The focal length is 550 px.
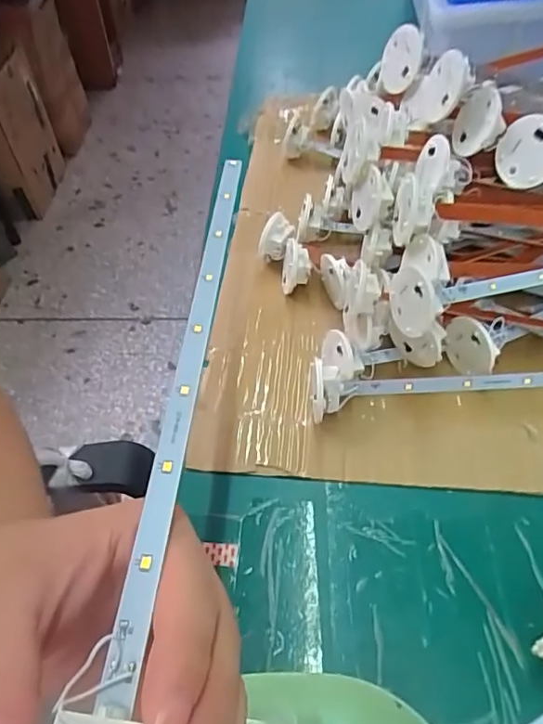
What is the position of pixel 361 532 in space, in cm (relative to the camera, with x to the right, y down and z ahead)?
(4.8, 9.2, 29.4)

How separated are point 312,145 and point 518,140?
0.214 metres

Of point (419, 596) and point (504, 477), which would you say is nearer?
point (419, 596)

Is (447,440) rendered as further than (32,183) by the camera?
No

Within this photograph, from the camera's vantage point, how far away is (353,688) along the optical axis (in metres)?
0.219

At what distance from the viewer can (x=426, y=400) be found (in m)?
0.345

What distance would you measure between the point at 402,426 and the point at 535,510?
0.269 ft

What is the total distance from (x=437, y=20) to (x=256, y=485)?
0.500 meters

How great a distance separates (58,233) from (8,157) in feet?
0.945

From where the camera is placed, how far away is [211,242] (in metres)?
0.262

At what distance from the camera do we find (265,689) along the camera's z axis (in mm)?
223

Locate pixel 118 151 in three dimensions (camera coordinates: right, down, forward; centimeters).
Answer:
(-66.3, -89.6, 239.5)

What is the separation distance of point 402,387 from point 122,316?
1.352m

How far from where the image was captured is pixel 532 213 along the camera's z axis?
364mm

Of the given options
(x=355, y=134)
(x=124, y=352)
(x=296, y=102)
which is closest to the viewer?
(x=355, y=134)

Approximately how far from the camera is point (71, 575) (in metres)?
0.160

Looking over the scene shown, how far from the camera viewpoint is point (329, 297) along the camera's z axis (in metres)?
0.401

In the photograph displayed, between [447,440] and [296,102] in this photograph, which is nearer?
[447,440]

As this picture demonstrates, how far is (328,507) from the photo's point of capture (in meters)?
0.305

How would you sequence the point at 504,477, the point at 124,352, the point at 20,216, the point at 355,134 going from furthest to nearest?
the point at 20,216, the point at 124,352, the point at 355,134, the point at 504,477

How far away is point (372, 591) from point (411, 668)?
0.038 m

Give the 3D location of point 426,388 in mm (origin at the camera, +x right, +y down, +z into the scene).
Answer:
(90, 17, 335)

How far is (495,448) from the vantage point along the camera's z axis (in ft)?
1.056
